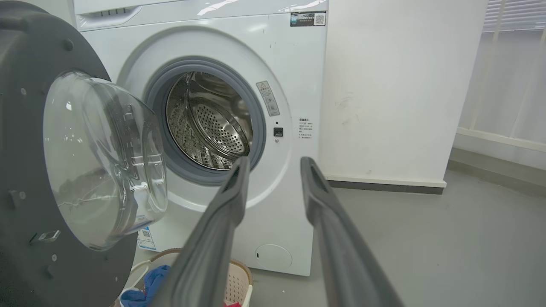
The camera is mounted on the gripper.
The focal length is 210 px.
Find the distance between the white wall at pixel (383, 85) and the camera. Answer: 95.4 centimetres
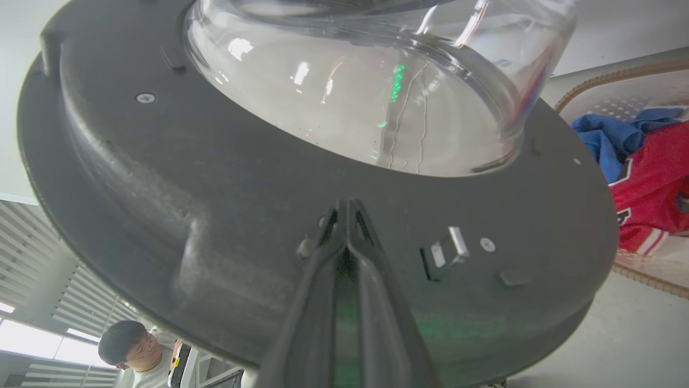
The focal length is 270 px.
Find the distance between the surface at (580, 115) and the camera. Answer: 39.7 centimetres
